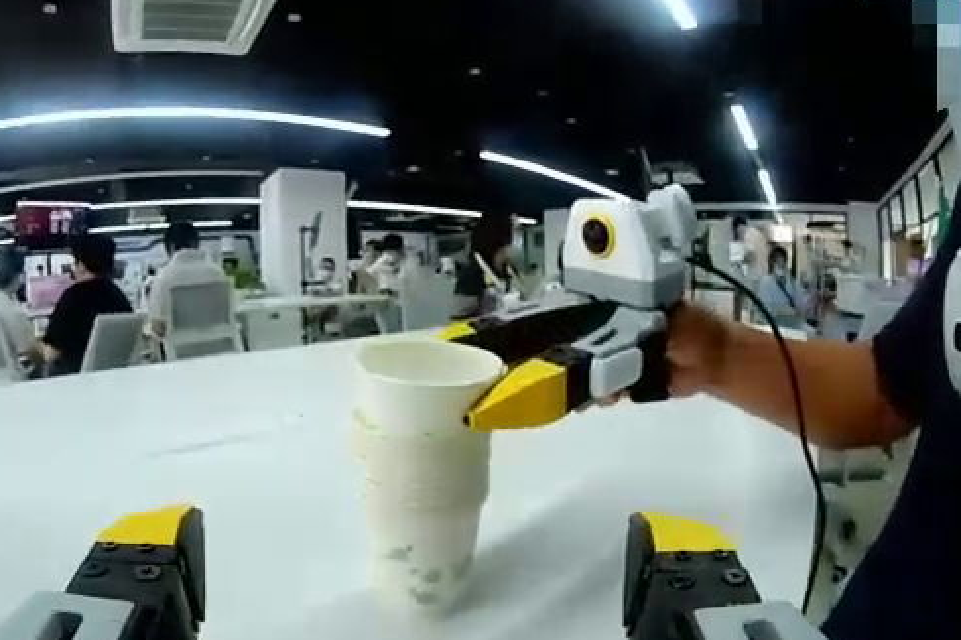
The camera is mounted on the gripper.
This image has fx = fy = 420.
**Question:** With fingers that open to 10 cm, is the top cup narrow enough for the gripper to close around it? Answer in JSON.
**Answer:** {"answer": true}

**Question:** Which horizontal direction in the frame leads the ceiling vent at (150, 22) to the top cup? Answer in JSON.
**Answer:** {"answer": "right"}

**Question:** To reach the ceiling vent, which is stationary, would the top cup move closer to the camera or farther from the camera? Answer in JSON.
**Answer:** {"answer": "farther"}

